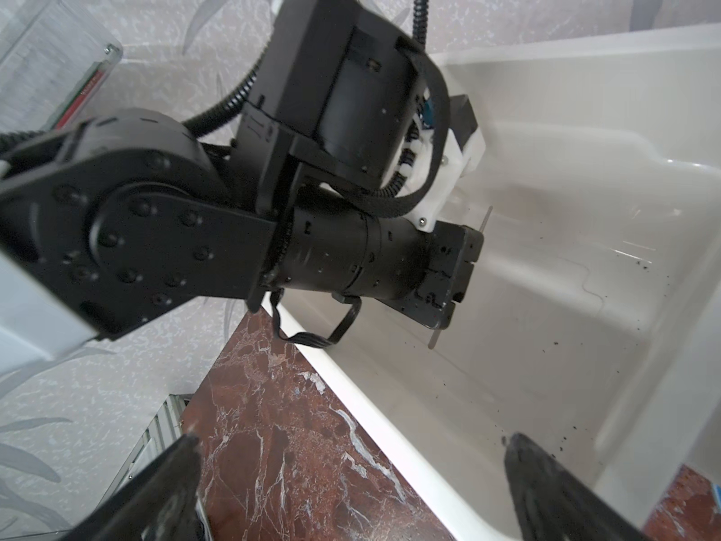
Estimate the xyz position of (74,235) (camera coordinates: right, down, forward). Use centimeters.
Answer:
(-8.7, -1.0, 8.9)

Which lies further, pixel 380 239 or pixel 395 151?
pixel 380 239

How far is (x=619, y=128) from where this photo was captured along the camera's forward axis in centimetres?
19.7

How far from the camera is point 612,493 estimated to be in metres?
0.104

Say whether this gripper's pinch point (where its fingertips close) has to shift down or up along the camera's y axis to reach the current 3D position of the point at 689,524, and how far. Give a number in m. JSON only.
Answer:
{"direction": "down", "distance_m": 0.100}

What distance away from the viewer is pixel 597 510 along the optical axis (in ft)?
0.213

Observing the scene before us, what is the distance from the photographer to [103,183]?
87 mm

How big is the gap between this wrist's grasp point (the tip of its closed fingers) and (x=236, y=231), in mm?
79

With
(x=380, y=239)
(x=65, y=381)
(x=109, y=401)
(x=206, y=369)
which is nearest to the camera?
(x=380, y=239)

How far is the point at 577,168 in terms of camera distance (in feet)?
0.789

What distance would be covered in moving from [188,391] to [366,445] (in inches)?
17.74

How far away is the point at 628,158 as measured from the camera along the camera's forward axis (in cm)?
20.8

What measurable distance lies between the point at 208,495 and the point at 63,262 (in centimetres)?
47.0

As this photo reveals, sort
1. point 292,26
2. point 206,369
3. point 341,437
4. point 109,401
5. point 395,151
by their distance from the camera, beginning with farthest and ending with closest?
point 206,369 → point 109,401 → point 341,437 → point 395,151 → point 292,26

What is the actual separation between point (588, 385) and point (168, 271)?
0.303 meters

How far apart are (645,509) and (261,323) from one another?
48.9 centimetres

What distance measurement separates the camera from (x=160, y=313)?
4.50 inches

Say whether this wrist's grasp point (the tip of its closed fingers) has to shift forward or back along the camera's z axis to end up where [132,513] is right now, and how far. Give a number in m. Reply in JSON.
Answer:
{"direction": "back", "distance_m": 0.030}

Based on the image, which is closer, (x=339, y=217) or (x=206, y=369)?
(x=339, y=217)

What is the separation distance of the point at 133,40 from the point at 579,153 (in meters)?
0.514

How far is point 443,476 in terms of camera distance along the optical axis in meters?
0.132

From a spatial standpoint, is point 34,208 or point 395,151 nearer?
point 34,208

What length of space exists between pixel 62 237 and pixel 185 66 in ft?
1.489

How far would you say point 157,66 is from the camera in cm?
40.4

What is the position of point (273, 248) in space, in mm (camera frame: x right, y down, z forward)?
(-38, -9, 131)

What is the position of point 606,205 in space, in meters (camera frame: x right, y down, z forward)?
(0.196, -0.049, 0.252)

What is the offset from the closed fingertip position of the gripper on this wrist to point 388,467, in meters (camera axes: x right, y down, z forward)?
(0.033, 0.138, 0.218)
